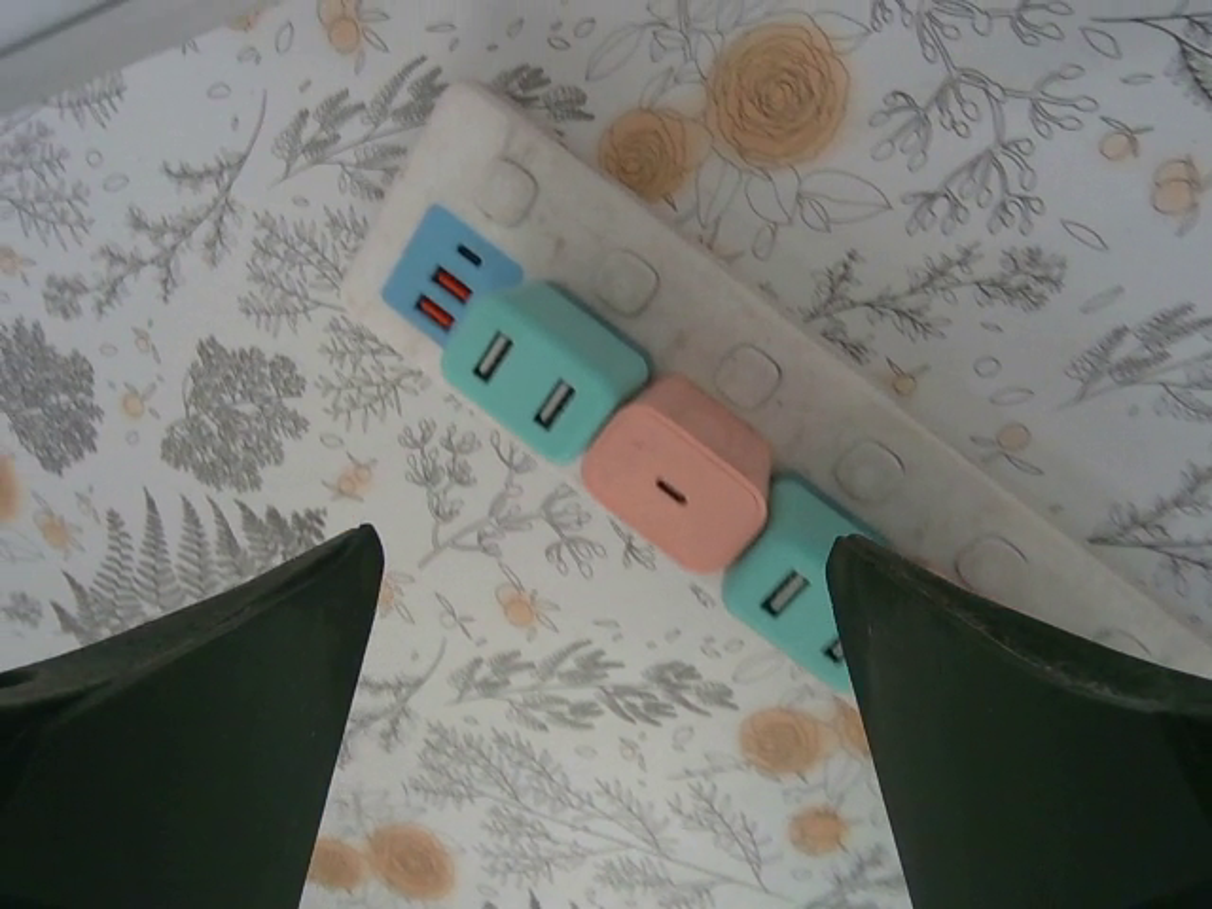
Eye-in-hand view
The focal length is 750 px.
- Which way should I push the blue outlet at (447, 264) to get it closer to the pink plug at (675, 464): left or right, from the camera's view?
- right
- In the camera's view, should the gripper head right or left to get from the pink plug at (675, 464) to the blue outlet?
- left
